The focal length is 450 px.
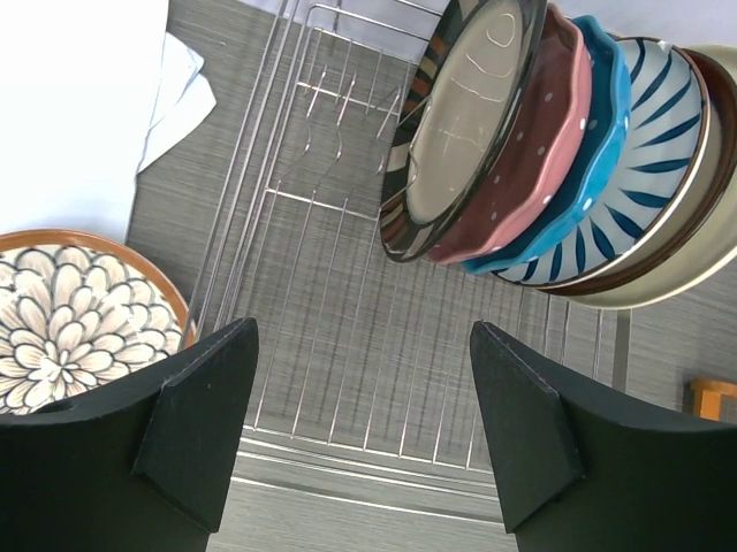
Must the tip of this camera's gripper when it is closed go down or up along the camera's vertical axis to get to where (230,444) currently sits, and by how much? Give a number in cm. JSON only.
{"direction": "down", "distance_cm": 2.8}

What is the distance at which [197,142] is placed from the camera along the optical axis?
400 mm

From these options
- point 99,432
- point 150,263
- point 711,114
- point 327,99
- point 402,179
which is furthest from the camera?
point 327,99

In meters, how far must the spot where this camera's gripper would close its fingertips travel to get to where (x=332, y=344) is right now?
0.250

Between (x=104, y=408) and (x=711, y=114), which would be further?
(x=711, y=114)

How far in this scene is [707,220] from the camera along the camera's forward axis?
0.276 meters

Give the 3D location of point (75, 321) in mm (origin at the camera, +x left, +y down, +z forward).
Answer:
(231, 36, 351)

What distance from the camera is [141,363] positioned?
0.349 meters

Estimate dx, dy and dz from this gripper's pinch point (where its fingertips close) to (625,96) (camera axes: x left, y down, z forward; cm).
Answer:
(-15.5, -12.5, 11.7)

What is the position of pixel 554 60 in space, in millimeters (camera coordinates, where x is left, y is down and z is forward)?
(-114, -133, 276)

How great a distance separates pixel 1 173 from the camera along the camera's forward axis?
1.159ft

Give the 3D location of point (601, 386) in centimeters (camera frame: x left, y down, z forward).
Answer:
(-4.7, 2.3, 9.1)

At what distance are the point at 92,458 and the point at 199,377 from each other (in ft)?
0.124

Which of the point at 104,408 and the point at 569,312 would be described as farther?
the point at 569,312

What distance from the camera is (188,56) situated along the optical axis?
406 millimetres

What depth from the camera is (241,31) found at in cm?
42.8

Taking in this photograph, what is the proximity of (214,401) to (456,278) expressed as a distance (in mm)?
342

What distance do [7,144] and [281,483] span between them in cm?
35.3

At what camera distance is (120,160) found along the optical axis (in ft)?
1.240

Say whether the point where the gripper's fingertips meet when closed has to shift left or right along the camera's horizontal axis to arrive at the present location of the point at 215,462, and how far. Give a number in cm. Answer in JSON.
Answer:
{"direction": "left", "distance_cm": 3.5}

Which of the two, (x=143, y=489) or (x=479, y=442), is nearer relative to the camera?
(x=143, y=489)

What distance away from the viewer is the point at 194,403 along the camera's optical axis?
0.318ft

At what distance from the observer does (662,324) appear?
18.56 inches

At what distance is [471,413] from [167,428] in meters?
0.364

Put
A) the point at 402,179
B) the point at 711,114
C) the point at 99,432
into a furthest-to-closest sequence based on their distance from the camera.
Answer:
the point at 402,179 → the point at 711,114 → the point at 99,432

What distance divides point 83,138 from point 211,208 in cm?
11.7

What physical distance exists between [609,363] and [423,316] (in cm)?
20.1
